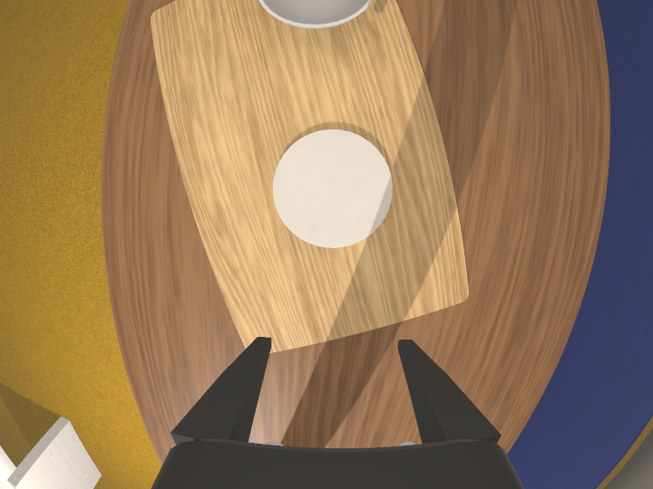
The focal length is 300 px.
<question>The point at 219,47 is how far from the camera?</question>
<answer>221 mm.</answer>
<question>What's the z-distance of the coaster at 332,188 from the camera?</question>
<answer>250 mm.</answer>
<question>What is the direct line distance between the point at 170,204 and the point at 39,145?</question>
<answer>1410 mm.</answer>
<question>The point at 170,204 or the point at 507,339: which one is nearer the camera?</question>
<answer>The point at 170,204.</answer>
